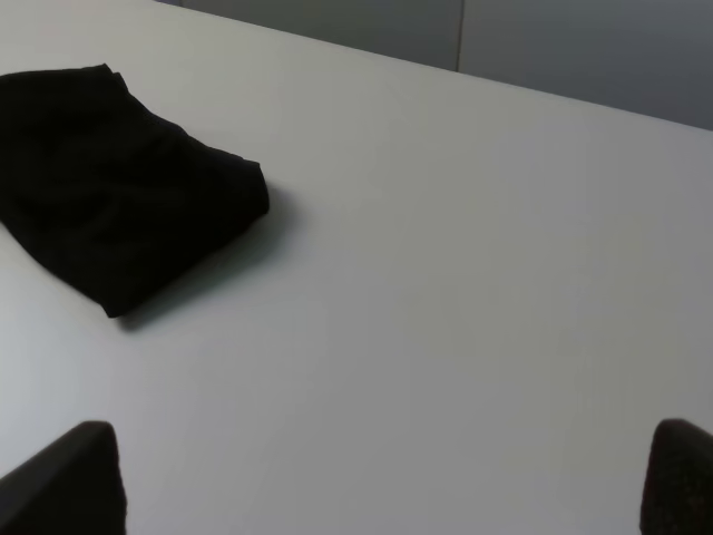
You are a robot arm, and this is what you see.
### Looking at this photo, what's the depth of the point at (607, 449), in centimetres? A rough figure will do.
Its depth is about 40 centimetres.

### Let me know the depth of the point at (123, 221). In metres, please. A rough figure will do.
It's roughly 0.49 metres from the lens.

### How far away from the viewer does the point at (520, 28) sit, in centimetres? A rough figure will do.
Close to 75 centimetres.

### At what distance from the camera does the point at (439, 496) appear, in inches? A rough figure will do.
I'd estimate 15 inches.

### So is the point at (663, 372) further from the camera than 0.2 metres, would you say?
yes

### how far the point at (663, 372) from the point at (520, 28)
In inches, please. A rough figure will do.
Approximately 18 inches.

